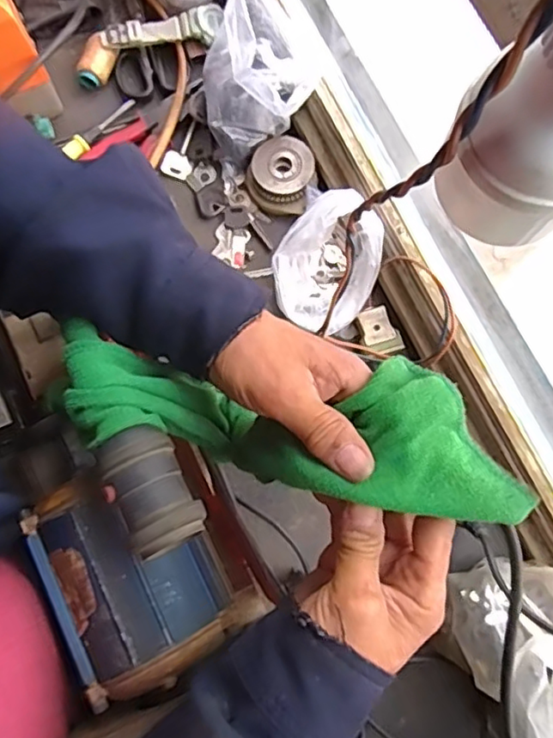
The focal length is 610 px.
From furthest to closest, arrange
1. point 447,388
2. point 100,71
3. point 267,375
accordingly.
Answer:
1. point 100,71
2. point 447,388
3. point 267,375

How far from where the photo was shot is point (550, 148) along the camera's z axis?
0.579ft

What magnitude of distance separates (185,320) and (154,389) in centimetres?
4.3

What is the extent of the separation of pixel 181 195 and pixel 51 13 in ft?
0.671

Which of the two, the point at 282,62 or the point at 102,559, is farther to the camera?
the point at 282,62

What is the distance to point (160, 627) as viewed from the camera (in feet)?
1.124

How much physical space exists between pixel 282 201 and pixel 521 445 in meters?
0.286

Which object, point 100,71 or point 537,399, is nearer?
point 537,399

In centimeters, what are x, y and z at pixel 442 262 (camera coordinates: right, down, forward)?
(12.8, -8.2, 46.8)

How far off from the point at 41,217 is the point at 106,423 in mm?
105

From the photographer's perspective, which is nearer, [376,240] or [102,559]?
[102,559]

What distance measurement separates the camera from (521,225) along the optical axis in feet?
0.702

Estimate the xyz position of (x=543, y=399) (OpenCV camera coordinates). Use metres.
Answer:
(0.182, 0.021, 0.416)

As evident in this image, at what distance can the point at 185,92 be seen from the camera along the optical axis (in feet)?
1.830

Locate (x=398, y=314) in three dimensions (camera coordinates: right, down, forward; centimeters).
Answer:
(10.4, -4.7, 52.2)

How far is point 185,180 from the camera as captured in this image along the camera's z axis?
0.559 metres

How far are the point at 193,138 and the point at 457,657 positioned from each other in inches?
19.28

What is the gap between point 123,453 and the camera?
0.292 metres

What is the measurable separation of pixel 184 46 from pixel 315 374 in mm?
400

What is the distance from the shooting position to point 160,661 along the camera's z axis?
34.2 cm

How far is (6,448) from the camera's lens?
1.367ft

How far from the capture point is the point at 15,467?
0.432 meters

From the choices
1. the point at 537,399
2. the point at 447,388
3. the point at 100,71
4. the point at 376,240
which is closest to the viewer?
the point at 447,388
